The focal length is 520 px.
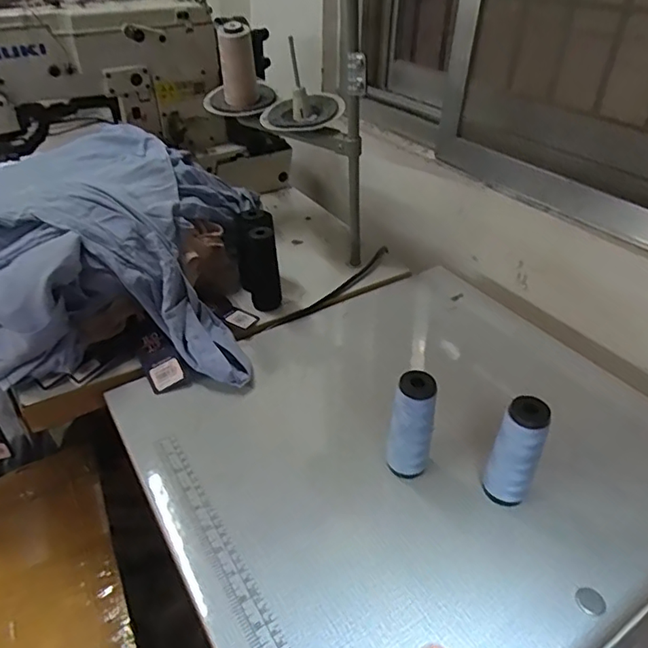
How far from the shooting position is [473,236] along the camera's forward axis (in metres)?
0.912

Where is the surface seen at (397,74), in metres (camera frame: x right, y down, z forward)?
(0.158, -0.541, 1.134)

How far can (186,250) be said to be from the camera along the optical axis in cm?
69.9

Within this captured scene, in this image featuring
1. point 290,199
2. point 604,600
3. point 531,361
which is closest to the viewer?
point 604,600

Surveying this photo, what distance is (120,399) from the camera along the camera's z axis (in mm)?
610

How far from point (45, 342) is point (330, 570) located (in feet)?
1.306

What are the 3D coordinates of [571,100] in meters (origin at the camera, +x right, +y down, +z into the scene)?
(0.433, -0.390, 0.914)

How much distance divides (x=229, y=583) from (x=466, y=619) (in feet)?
0.647

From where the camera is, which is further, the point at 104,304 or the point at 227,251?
the point at 227,251

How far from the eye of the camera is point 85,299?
63.2 centimetres

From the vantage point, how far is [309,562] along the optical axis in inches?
18.18

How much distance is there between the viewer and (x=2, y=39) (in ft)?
2.645

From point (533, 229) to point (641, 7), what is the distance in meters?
0.366

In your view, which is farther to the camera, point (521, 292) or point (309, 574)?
point (521, 292)

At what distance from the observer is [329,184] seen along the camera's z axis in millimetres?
1313

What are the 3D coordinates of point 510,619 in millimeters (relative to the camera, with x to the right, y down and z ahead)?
(151, 239, 422)

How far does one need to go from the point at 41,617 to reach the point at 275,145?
891mm

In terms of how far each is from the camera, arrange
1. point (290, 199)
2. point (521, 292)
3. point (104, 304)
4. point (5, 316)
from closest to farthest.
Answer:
1. point (5, 316)
2. point (104, 304)
3. point (521, 292)
4. point (290, 199)

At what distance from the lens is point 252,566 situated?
0.459m

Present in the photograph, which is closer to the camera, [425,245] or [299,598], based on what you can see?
[299,598]

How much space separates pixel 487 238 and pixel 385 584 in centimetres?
61.6

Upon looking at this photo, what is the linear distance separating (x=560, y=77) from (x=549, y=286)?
408 millimetres

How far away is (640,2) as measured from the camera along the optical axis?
2.580ft
